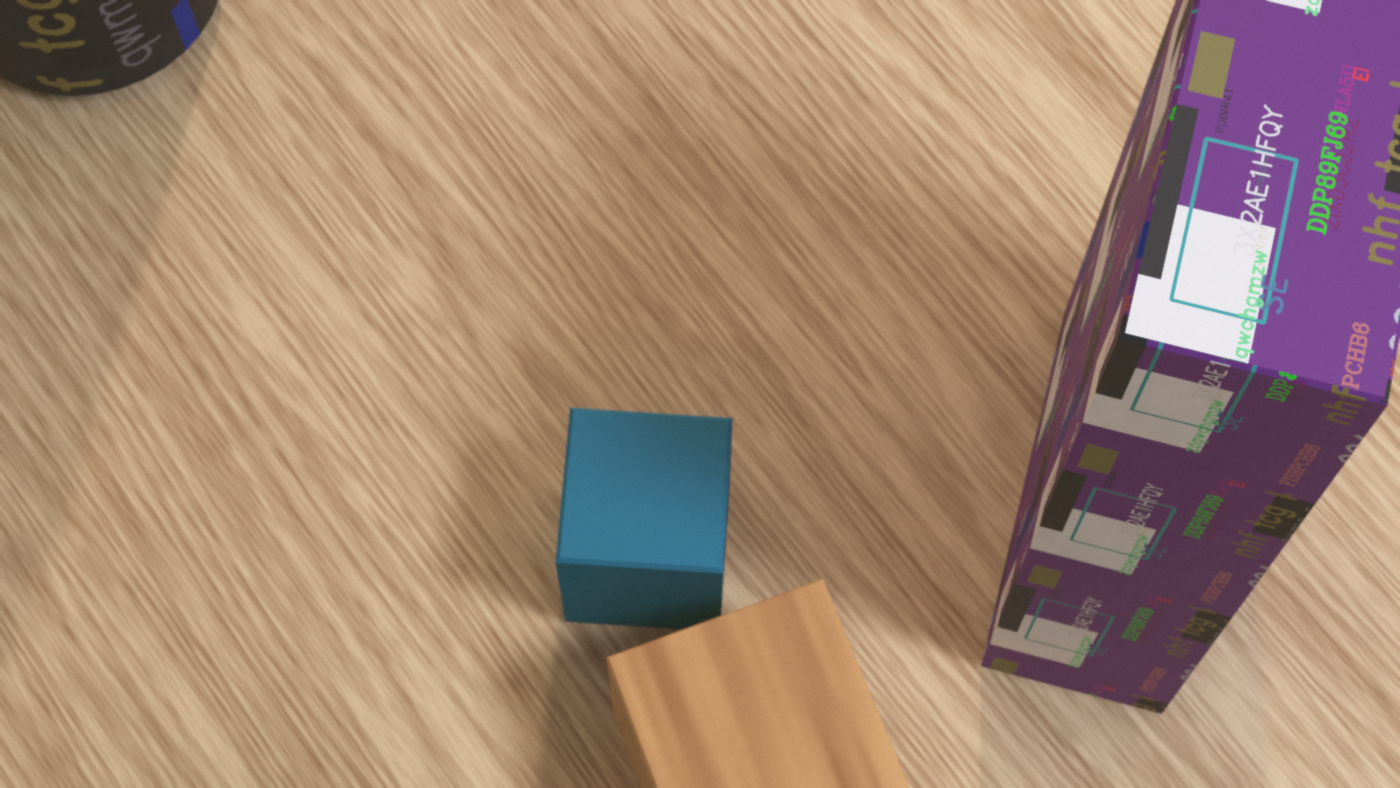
How far does the camera sit from the box seen at (1211, 344)? Tell me briefly.
Answer: Roughly 34.8 cm from the viewpoint.
Distance of the block seen at (643, 518) from the lens? Tell me briefly.
Answer: Maybe 48.2 cm.
What's the distance from my viewpoint to the spot at pixel (1136, 575)? Tell me briefly.
Answer: I'd estimate 43.7 cm.
Determine whether the spot at pixel (1124, 170) is positioned farther from the camera than the spot at pixel (1297, 70). True or false?
Answer: True.
The spot at pixel (806, 439) farther than the spot at pixel (768, 769) by? Tell me briefly.
Answer: I'd say 7.5 cm.
Check whether the distance from the camera to the spot at pixel (1102, 639) is below 70 cm. True or false?
Answer: True.
distance camera the spot at pixel (151, 539)
Tell me briefly.
Answer: Depth: 52.6 cm.
Say how far the block seen at (643, 518) is from the box seen at (1211, 344). Tell me briefly.
Answer: ~16.3 cm
